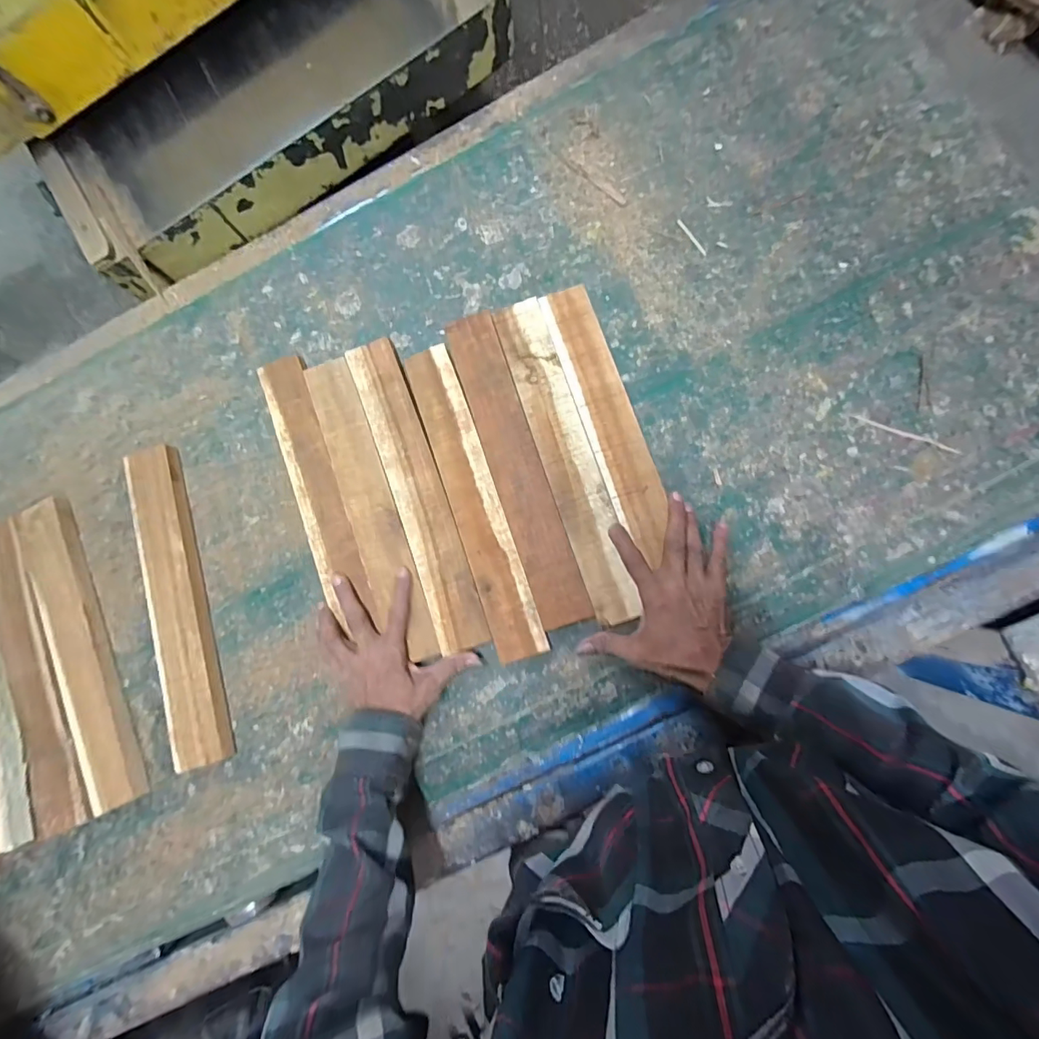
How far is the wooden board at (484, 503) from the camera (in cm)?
52.5
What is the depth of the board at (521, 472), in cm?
52.2
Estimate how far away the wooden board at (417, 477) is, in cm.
53.2
